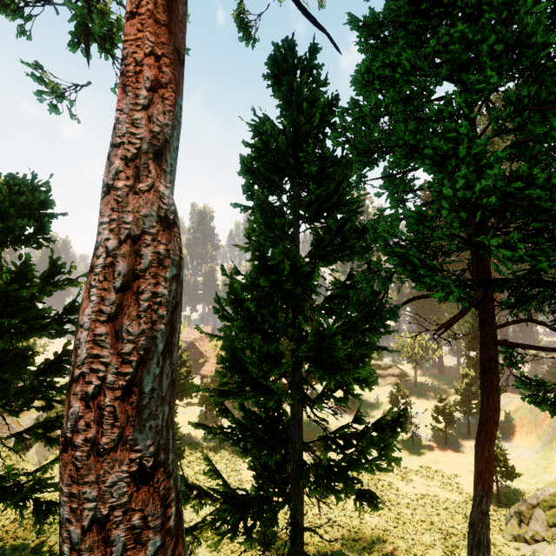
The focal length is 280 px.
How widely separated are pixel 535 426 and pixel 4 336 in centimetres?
5153

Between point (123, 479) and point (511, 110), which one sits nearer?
point (123, 479)

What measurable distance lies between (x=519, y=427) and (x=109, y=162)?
169 ft

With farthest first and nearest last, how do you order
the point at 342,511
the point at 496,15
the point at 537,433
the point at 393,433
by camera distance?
1. the point at 537,433
2. the point at 342,511
3. the point at 393,433
4. the point at 496,15

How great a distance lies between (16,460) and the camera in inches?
867

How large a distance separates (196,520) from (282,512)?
7096 millimetres

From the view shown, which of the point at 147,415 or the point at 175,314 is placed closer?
the point at 147,415

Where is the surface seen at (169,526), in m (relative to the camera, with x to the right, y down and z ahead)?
(-1.49, 3.41, 3.82)

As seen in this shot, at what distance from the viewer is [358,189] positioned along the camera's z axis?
14.3 metres

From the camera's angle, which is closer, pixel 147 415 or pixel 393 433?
pixel 147 415

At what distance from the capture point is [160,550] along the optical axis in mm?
3623

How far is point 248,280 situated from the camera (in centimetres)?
935

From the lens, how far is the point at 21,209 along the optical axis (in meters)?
11.2

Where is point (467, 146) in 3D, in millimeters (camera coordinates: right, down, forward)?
(4286, -2972, 6277)

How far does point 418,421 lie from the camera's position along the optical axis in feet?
133

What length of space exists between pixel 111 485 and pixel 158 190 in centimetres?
410

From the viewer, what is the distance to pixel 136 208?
419cm

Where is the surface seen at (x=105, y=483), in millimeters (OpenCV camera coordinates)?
(-2097, 2499, 3381)

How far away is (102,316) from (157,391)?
1.28m

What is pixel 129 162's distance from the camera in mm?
4438

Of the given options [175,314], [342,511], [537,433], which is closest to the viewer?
[175,314]

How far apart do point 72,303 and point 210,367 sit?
45609mm

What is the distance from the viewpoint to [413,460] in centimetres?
3183
